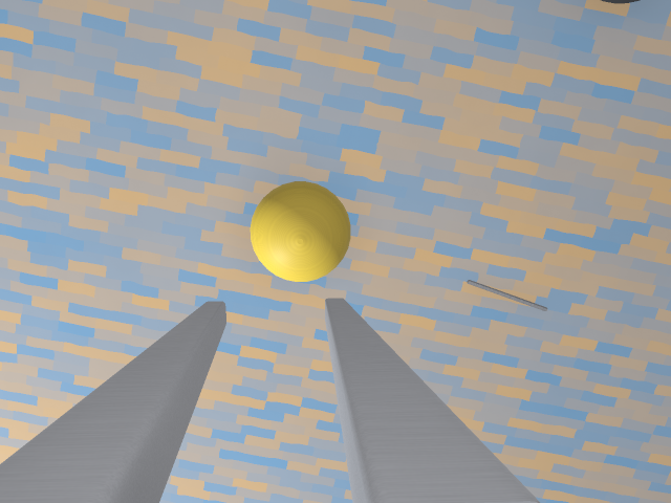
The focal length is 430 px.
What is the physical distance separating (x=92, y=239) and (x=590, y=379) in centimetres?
40.5

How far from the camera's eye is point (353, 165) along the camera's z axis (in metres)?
0.311

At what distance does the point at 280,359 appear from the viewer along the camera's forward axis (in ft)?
1.115

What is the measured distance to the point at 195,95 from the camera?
0.293m

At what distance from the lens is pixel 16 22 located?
273 mm

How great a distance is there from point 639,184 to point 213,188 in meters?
0.309

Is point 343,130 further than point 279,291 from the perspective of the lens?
No

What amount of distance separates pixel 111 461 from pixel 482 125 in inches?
12.11

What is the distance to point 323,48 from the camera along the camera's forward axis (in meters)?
0.293

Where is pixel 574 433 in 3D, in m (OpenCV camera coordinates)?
(0.195, 0.150, 0.372)

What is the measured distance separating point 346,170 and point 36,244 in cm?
23.9

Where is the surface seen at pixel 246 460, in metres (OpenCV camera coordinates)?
(-0.076, 0.177, 0.357)

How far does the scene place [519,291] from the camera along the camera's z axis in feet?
1.121

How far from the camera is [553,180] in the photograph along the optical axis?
32.5cm

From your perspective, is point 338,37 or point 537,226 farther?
point 537,226

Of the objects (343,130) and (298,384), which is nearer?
(343,130)

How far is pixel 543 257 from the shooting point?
0.337m
